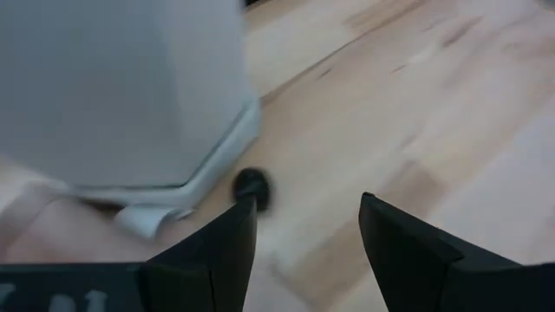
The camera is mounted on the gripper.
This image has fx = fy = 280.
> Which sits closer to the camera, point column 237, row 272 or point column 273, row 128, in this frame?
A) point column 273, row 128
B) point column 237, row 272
B
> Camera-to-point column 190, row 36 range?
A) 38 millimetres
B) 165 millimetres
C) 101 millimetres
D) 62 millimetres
C
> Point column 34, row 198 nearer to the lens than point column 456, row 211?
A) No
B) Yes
B
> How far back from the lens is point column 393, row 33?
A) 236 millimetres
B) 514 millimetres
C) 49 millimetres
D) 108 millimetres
A
